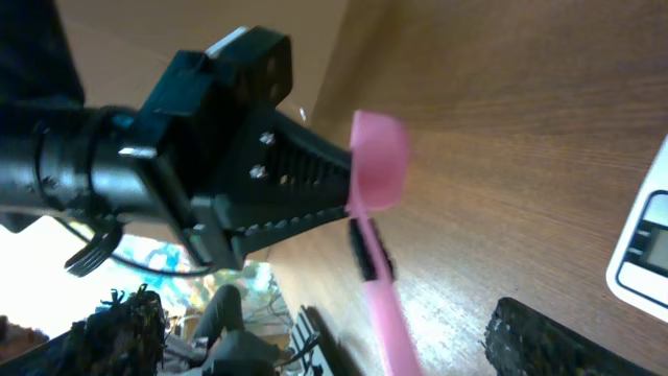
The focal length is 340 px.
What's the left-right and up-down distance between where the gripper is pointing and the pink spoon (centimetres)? It needs 2.0 cm right and 3.0 cm up.
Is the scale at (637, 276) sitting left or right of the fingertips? Confirmed: right.
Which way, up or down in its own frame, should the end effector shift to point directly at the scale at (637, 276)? The gripper should go down.
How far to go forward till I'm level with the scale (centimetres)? 7.4 cm in the pointing direction.
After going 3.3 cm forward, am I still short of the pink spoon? Yes.
